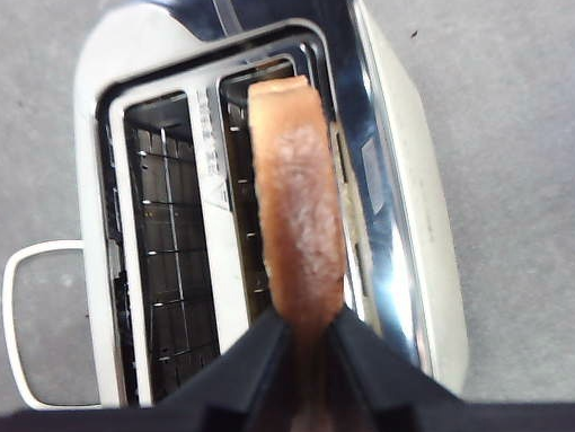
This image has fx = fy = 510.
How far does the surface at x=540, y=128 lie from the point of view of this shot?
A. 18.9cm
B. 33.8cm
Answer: B. 33.8cm
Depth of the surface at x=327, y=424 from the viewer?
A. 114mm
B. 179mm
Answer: A. 114mm
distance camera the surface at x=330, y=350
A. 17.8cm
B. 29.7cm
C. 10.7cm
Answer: C. 10.7cm
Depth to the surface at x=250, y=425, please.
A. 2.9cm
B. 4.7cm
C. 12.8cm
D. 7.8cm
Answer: D. 7.8cm
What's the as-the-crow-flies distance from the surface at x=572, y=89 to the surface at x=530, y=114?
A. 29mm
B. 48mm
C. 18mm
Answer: A. 29mm
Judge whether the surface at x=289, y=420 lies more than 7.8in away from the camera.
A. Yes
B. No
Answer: B. No
